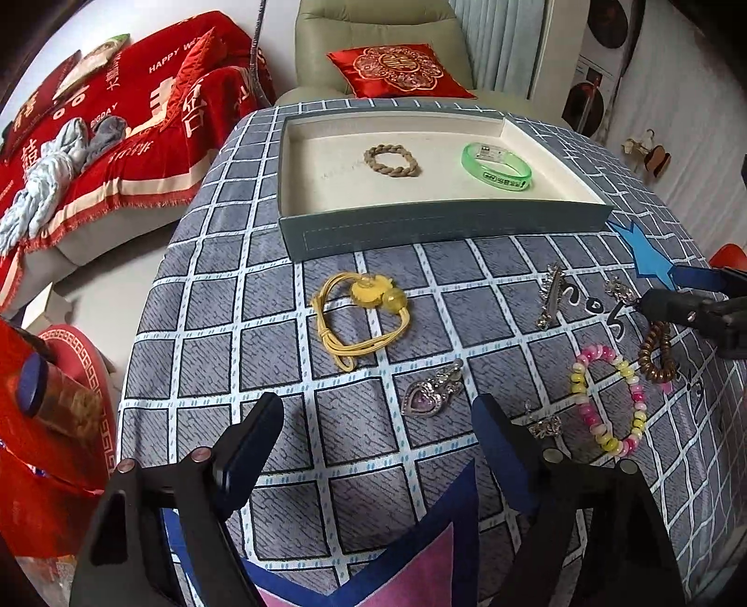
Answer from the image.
toward the silver hair clip at (x=426, y=397), the camera-relative depth direction for the red cushion at (x=374, y=76): closer
Looking at the image, the red cushion at (x=374, y=76) is positioned relative to the silver hair clip at (x=426, y=397) in this vertical direction: up.
